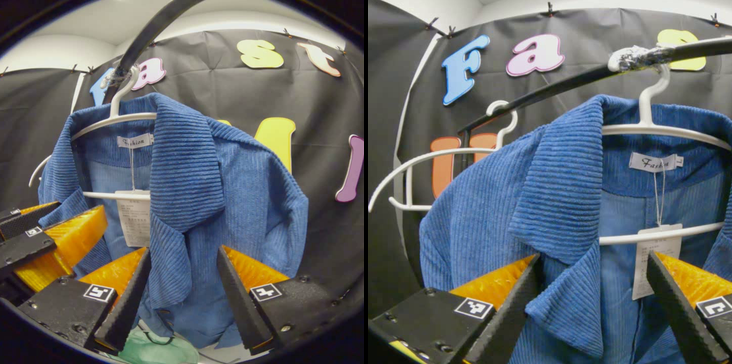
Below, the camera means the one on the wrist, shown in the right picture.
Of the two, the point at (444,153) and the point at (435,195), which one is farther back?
The point at (435,195)
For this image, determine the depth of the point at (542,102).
24.2 in
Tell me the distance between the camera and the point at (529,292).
4.3 in
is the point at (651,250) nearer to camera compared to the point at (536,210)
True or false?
False
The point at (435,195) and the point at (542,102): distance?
20.6 in
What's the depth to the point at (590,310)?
4.3 in
